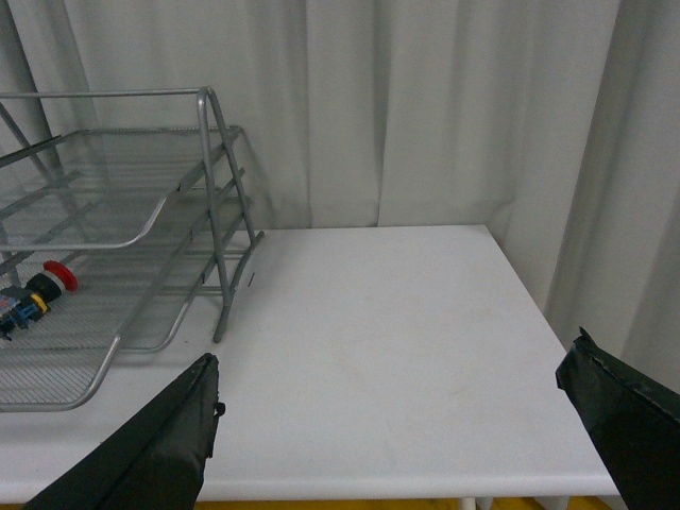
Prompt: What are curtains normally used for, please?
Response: Covering windows or giving privacy

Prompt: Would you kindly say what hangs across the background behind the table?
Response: It is a pale, off-white curtain.

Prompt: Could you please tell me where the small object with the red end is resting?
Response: It is resting on a lower mesh shelf of the metal rack.

Prompt: Estimate depth: the point @ (34,292).
Response: 458 mm

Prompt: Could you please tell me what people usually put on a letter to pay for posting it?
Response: A postage stamp

